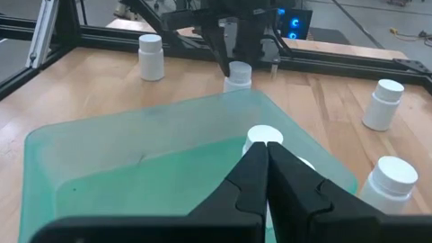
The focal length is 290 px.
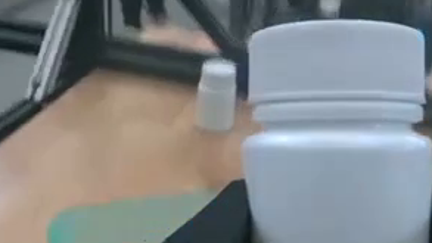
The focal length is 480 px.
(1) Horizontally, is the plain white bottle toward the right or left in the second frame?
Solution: Right.
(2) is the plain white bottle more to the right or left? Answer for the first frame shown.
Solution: Left.
